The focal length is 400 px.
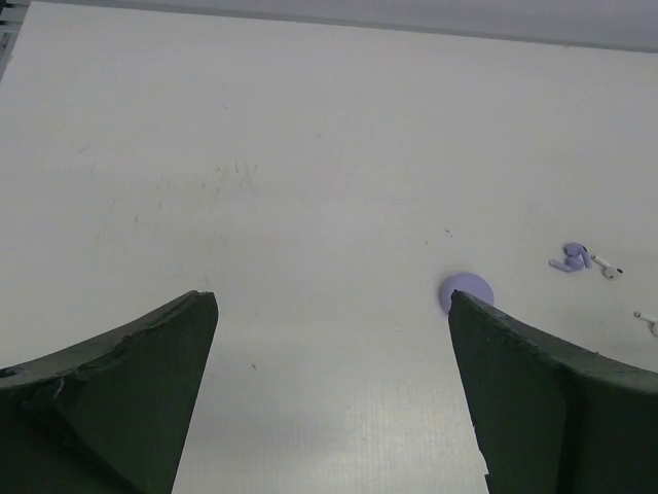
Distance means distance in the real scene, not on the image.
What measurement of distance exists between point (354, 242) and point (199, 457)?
0.234 metres

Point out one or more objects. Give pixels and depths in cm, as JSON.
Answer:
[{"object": "lilac round case", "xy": [469, 280], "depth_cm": 38.6}, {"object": "white earbud", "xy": [609, 270], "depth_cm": 41.9}]

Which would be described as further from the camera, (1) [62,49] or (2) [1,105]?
(1) [62,49]

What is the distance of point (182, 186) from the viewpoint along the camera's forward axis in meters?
0.411

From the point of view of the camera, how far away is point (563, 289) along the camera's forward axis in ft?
1.352

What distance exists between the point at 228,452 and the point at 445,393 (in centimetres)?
19.3

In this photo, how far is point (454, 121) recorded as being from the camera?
0.479 m

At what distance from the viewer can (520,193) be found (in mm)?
451

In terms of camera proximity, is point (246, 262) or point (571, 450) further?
point (246, 262)

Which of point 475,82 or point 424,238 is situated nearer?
point 424,238

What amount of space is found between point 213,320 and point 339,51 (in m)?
0.449

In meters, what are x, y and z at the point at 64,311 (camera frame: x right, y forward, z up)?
(-0.235, 0.354, -0.053)

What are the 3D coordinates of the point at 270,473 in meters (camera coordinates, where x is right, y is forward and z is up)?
(-0.047, 0.324, -0.180)

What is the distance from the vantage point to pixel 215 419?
33.4 cm

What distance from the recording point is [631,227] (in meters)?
0.449

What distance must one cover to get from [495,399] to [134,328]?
0.096 meters

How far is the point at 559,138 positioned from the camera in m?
0.488

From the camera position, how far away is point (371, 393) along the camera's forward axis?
355mm
